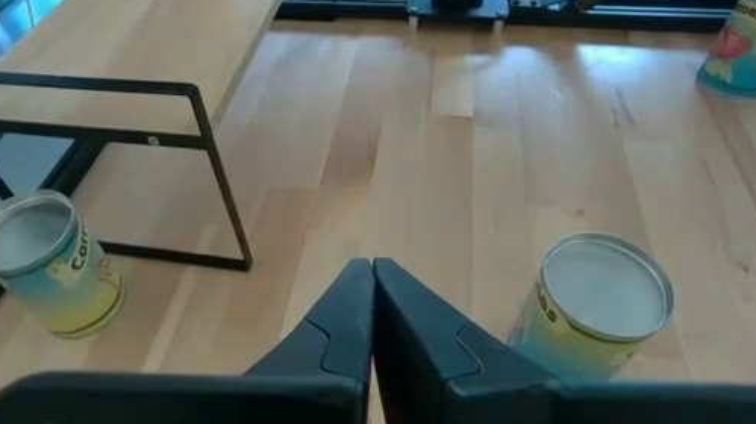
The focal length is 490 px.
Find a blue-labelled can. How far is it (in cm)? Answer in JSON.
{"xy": [37, 250], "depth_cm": 32.8}
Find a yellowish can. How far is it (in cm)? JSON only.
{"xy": [599, 305], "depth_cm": 26.7}
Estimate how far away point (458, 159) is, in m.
0.476
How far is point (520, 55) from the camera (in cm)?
58.3
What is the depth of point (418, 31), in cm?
63.1
